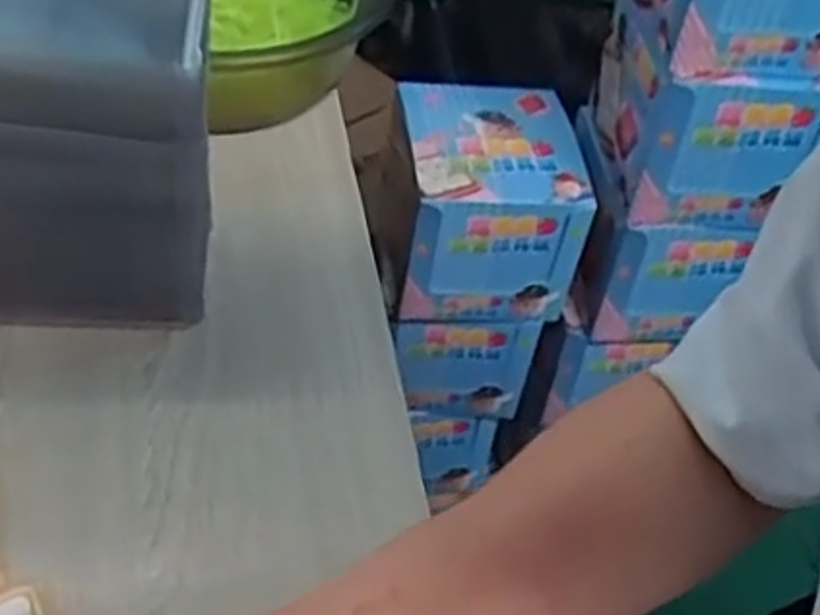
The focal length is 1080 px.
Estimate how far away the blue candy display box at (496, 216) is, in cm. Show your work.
Edges: (493, 87), (493, 319)
Actual size ≈ 20.2 cm
Size in pixels = 319 − 87 = 232 px
Depth = focal length × actual size / size in pixels = 1080 × 20.2 / 232 = 94.0 cm
